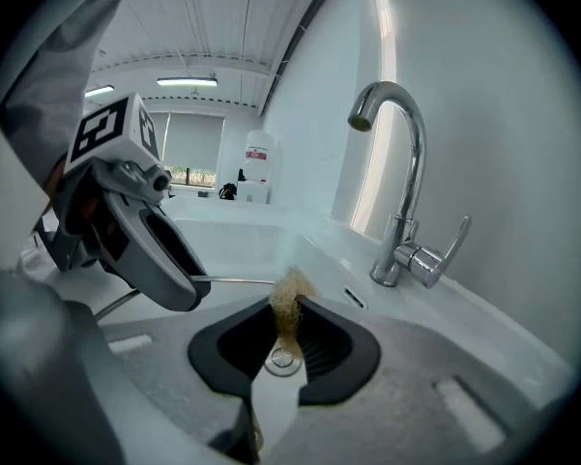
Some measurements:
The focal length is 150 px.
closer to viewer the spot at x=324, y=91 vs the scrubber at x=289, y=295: the scrubber at x=289, y=295
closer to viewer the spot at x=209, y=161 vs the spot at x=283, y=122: the spot at x=283, y=122
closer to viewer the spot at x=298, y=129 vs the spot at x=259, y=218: the spot at x=259, y=218
